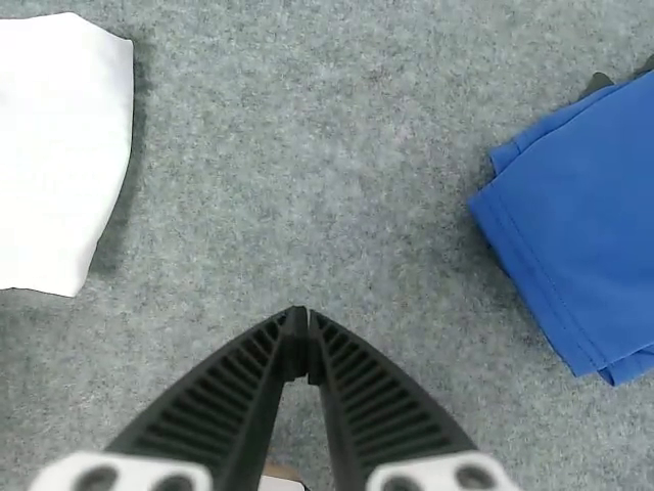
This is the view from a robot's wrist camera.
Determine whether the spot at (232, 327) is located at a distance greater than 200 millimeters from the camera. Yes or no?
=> Yes
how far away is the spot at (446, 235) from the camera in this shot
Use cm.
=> 28.4
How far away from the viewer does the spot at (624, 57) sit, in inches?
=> 12.3
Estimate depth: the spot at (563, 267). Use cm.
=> 25.6
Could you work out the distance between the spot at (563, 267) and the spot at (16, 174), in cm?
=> 31.0
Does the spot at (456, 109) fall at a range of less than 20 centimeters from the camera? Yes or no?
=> No
